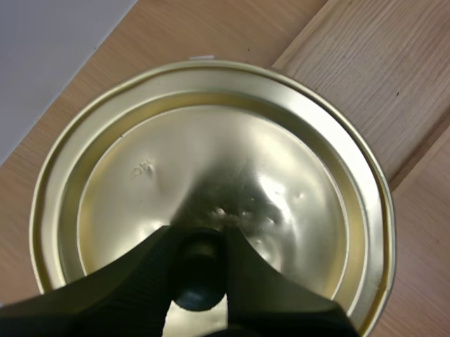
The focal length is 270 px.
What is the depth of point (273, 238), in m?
0.136
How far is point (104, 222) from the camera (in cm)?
13.5
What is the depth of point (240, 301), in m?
0.060
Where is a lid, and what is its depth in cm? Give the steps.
Pixel: (204, 142)
Endpoints: (44, 164), (392, 211)
Apparent span = √((392 − 44)² + (211 − 164)²) = 351 px
Actual span ≈ 16.3 cm
Distance = focal length × actual span / apparent span = 270 × 16.3 / 351 = 12.5 cm
